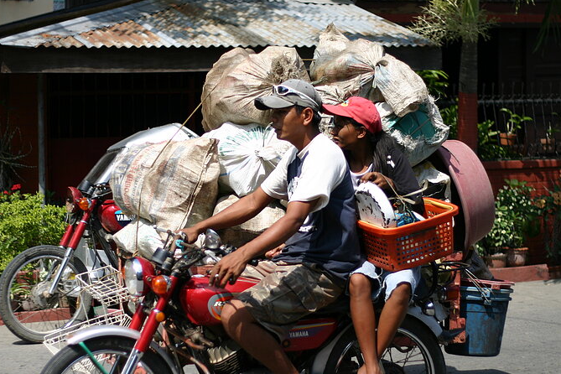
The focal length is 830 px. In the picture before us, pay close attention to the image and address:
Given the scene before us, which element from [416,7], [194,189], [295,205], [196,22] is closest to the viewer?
[295,205]

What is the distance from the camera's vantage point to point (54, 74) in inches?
378

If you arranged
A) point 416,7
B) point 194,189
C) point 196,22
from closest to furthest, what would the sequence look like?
point 194,189
point 196,22
point 416,7

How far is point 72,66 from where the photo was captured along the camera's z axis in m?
7.97

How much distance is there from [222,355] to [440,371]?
52.2 inches

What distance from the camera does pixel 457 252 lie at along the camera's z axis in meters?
5.33

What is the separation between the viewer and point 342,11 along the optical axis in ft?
33.3

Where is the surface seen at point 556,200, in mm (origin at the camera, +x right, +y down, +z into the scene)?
(3172, 160, 9616)

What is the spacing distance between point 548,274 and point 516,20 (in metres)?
4.20

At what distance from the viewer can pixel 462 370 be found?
20.4 ft

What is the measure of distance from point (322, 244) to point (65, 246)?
10.2ft

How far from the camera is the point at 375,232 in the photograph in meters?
4.36

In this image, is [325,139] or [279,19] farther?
[279,19]

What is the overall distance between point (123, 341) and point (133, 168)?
2.02 m

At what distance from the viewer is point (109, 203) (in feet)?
22.4

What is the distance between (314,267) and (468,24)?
615 cm

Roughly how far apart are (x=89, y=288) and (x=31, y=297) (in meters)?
2.71

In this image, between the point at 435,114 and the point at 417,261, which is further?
the point at 435,114

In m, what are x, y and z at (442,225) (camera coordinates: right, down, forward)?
(0.87, 0.21, 4.49)

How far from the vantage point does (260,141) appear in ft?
19.0

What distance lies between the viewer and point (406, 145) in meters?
5.64

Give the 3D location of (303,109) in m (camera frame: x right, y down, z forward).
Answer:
(0.12, -0.41, 4.34)

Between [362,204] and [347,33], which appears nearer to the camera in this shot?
[362,204]
